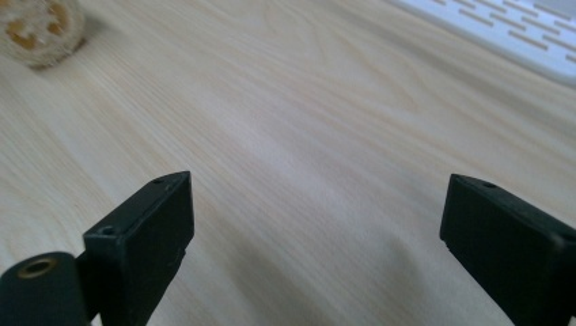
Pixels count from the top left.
What's the 3D distance the surface at (x=155, y=63) to the surface at (x=385, y=52)? Use a full sentence. distance from the surface at (x=155, y=63) to the surface at (x=385, y=52) is roughly 133 millimeters
Can you tell how much farther the camera is from the surface at (x=127, y=166) than from the surface at (x=136, y=242)? Use a full sentence. The additional distance from the camera to the surface at (x=127, y=166), beyond the surface at (x=136, y=242), is 77 millimeters.
Distance of the surface at (x=256, y=137) from camera < 60 millimeters? (yes/no) no
Which is the closer of the two, the surface at (x=273, y=151) or the surface at (x=140, y=30)? Use a full sentence. The nearer to the camera, of the surface at (x=273, y=151) and the surface at (x=140, y=30), is the surface at (x=273, y=151).
From this vantage point, how far off is the surface at (x=385, y=52)? Use a full sentence. Looking through the camera, the surface at (x=385, y=52) is about 171 millimeters away.
Work out how far the surface at (x=155, y=63) is from the camera's viewpoint. Tell me briefly. The surface at (x=155, y=63) sits 170 millimeters from the camera.
